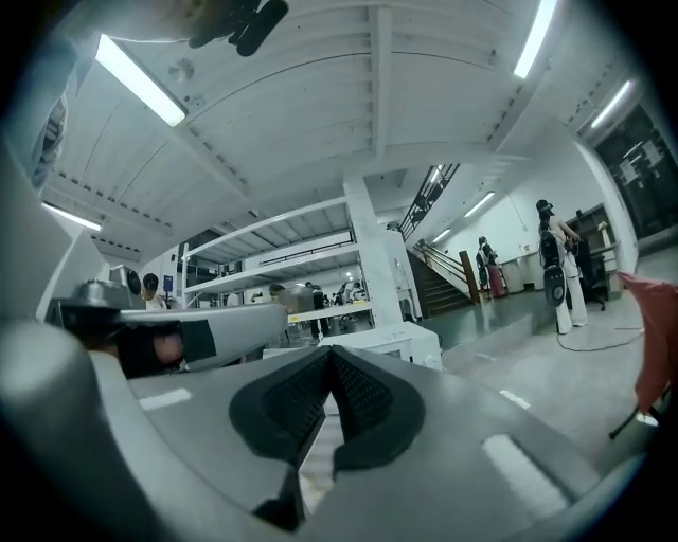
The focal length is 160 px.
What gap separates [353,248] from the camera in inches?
44.85

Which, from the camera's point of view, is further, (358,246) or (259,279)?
(259,279)

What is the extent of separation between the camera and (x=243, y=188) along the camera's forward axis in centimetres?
194.4

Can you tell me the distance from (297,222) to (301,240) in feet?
1.422

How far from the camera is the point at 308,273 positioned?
5.770 ft

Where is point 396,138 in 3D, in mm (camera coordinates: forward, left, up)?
(1677, -795, 1696)

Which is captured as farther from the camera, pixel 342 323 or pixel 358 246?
pixel 342 323

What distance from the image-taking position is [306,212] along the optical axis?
4.175 feet

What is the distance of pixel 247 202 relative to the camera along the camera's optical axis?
210.2 cm

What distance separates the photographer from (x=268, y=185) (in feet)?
6.711

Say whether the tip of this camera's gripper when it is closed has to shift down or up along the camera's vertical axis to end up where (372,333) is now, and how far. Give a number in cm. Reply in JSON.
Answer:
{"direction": "down", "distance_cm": 23.2}

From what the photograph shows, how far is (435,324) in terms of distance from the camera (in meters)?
2.582

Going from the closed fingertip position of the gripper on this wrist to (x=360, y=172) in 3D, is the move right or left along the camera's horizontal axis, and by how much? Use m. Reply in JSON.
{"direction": "right", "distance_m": 0.324}

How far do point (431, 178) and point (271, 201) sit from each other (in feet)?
13.801

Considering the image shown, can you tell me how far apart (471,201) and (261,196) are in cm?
481.1

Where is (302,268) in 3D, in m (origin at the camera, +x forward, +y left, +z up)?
(1.468, 0.311, -0.005)

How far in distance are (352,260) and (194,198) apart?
2569 millimetres

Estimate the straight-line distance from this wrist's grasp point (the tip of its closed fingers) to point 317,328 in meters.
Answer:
4.287

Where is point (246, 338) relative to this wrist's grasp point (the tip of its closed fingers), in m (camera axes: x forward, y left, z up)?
(-0.029, 0.042, 0.014)

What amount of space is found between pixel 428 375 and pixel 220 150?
235.3 centimetres

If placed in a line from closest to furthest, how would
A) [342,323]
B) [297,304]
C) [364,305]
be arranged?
[364,305] → [297,304] → [342,323]

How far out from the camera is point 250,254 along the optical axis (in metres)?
1.950

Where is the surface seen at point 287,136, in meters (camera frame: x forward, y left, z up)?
(1.465, 0.543, 1.491)

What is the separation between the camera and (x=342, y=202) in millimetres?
1231

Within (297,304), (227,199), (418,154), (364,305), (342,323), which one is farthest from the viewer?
(342,323)

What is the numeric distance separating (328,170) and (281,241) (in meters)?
1.132
